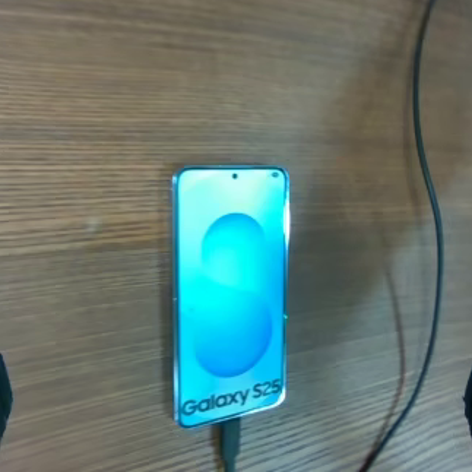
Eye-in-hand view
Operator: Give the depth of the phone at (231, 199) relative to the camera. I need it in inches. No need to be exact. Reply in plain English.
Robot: Looking through the camera, the phone at (231, 199) is about 10 inches away.
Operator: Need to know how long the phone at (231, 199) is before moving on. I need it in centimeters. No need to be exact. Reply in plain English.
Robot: The overall length of the phone at (231, 199) works out to 14 centimeters.
